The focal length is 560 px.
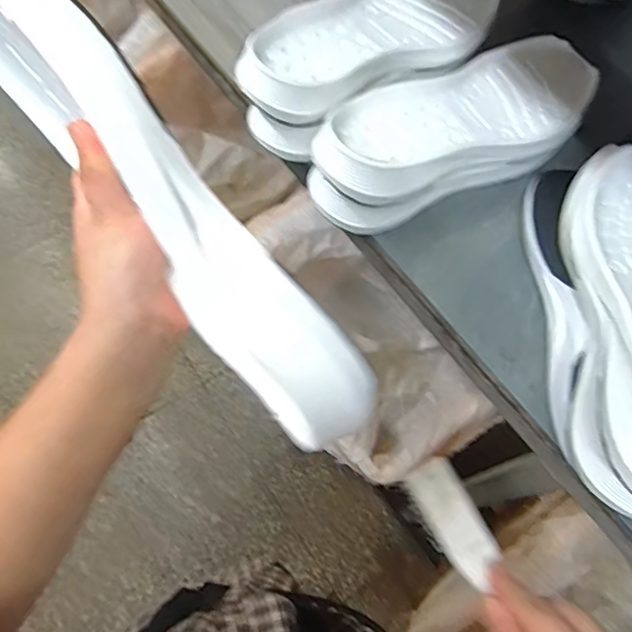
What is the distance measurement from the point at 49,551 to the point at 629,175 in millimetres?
494

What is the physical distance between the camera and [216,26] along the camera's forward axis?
0.625 meters

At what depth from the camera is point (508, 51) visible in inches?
20.93

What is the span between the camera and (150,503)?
1.318 metres

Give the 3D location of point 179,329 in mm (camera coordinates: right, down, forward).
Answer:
(-78, 8, 318)

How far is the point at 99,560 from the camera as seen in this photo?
1.261 metres

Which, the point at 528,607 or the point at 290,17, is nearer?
the point at 528,607

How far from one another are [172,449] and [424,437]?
0.748m

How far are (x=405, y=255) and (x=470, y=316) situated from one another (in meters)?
0.077

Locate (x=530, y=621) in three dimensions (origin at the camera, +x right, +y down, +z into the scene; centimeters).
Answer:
(11.2, 16.0, 29.1)

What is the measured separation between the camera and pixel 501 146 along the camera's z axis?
0.461 m

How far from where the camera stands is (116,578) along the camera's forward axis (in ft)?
4.079

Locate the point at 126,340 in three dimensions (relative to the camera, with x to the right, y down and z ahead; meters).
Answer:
(-0.104, 0.013, 0.304)

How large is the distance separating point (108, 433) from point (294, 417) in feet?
0.391

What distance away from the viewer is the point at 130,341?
305 millimetres

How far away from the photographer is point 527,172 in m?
0.530

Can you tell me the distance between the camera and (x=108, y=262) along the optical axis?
0.297 meters

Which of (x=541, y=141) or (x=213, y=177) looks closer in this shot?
(x=541, y=141)

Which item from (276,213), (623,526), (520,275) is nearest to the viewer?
(623,526)

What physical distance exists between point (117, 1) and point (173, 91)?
0.444 meters

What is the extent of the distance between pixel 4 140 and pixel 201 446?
120.7cm

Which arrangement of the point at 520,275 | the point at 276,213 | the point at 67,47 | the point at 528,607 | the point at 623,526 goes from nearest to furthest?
1. the point at 67,47
2. the point at 528,607
3. the point at 623,526
4. the point at 520,275
5. the point at 276,213
